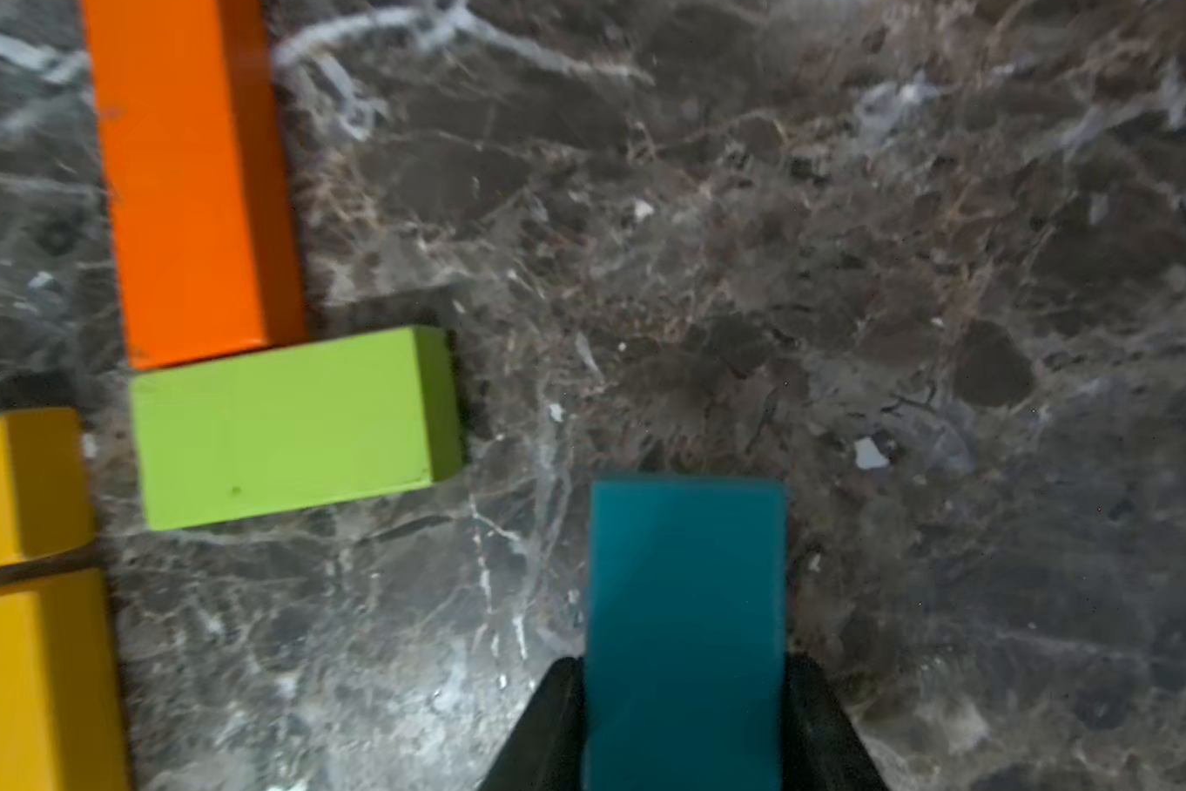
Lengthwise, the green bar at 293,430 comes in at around 6 centimetres.
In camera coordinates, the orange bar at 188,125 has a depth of 12 centimetres.
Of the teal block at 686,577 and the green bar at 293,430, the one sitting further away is the green bar.
